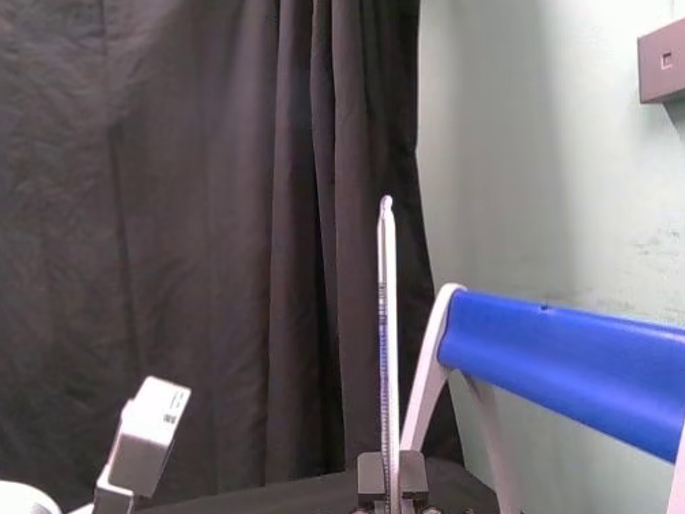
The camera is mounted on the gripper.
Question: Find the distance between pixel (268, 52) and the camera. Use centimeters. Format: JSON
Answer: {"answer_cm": 113.6}

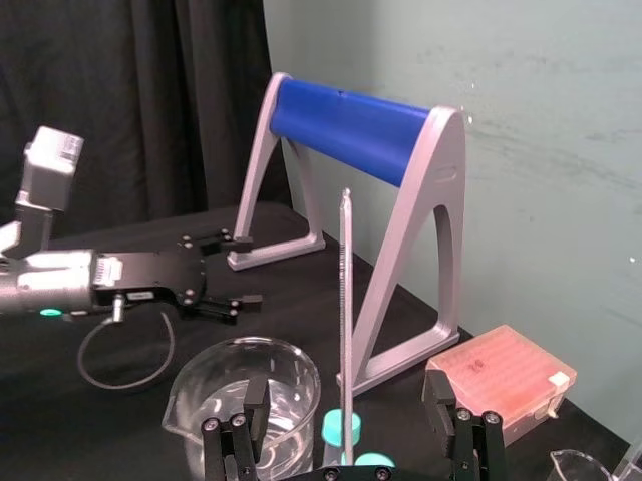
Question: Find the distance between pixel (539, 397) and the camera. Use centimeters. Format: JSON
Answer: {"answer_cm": 34.0}

